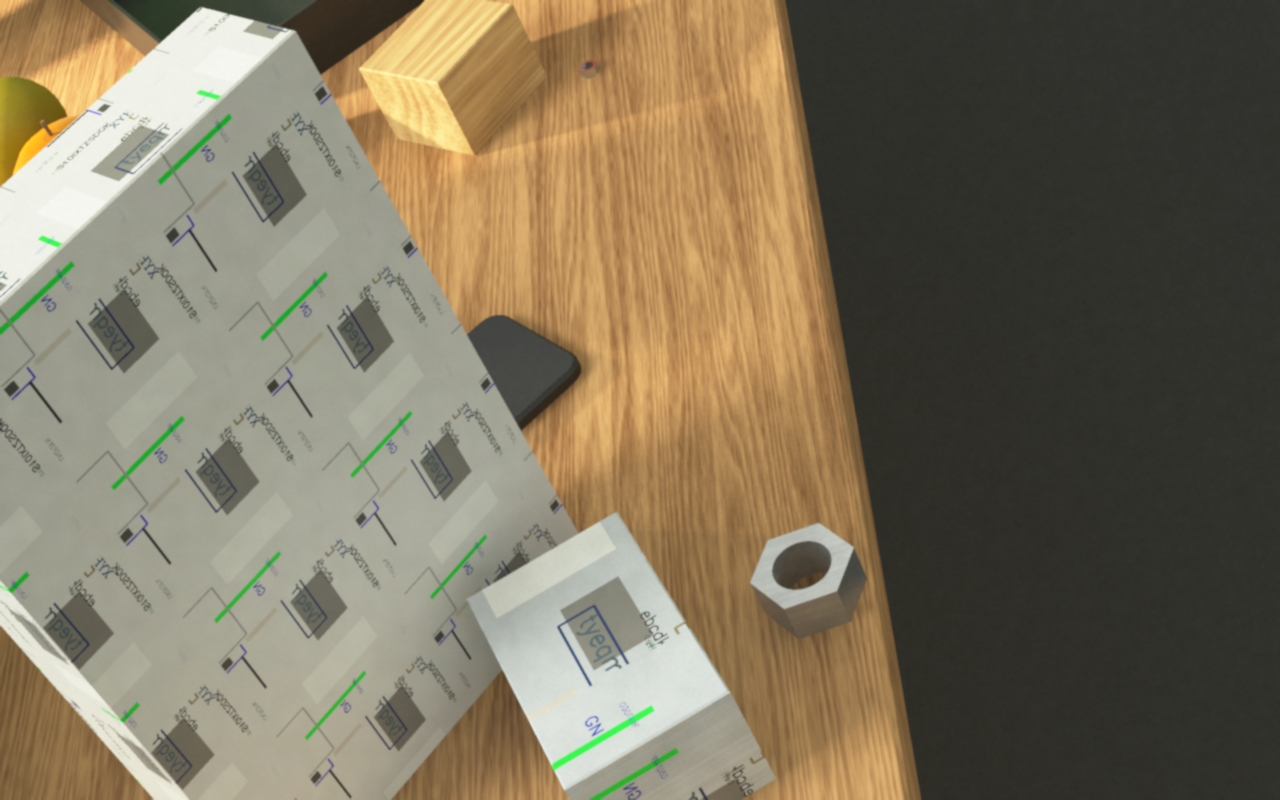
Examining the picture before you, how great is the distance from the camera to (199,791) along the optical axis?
0.81 meters

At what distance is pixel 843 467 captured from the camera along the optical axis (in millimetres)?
926

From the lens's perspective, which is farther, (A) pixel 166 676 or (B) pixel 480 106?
(B) pixel 480 106

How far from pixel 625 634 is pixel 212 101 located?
254 mm

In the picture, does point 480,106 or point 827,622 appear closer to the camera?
point 827,622

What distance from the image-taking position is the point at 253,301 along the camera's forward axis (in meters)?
0.76

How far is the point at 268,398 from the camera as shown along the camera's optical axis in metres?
0.78

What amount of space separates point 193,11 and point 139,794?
635 millimetres

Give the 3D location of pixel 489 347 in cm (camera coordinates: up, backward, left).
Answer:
(2.6, -105.2, 7.4)

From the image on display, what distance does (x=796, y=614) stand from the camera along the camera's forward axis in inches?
33.81

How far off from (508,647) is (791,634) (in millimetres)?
117

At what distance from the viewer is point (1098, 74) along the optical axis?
6.891ft

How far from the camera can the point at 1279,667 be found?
1568 mm

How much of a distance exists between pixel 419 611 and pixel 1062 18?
148.8 cm

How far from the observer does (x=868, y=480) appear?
1835 millimetres

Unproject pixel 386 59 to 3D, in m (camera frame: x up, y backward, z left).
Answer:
(0.187, -1.184, 0.139)

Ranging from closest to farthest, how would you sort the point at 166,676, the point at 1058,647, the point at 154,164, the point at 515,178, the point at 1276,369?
the point at 154,164 → the point at 166,676 → the point at 515,178 → the point at 1058,647 → the point at 1276,369
